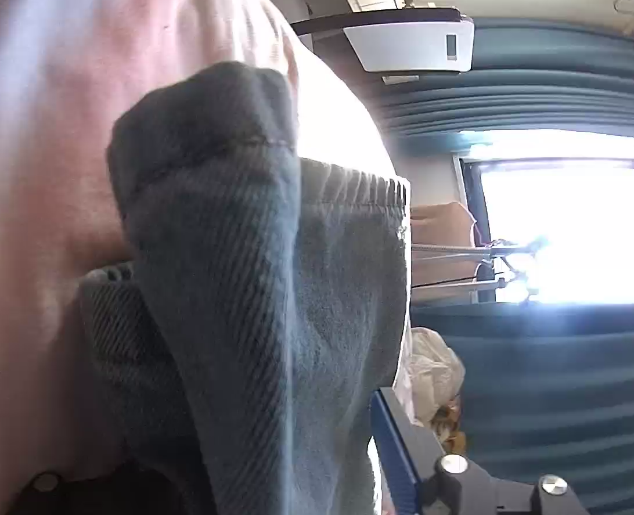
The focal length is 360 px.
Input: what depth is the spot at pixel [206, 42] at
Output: About 103 mm.
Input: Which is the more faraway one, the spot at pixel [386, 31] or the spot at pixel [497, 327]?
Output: The spot at pixel [497, 327].
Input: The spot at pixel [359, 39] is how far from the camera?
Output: About 862 mm.
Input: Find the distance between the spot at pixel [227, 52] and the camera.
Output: About 114 mm.
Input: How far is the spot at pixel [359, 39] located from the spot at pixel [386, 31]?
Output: About 89 mm.
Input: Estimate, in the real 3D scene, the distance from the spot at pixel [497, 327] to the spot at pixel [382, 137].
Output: About 930 mm.
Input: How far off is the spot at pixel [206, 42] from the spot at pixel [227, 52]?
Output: About 12 mm.
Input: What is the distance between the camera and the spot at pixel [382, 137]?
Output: About 1467 mm.
